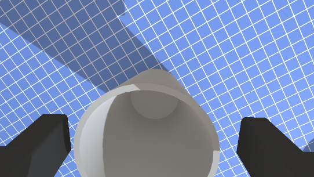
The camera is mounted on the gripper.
the spot at x=146, y=2 ↔ the cup at x=146, y=139 distance: 10.9 cm
true distance the spot at x=58, y=83 to the spot at x=311, y=65: 21.9 cm
lens-to-cup at x=146, y=139 distance: 17.0 cm
sensor-to-spot at x=73, y=31 distance: 18.9 cm
camera range to the spot at x=311, y=65: 18.9 cm
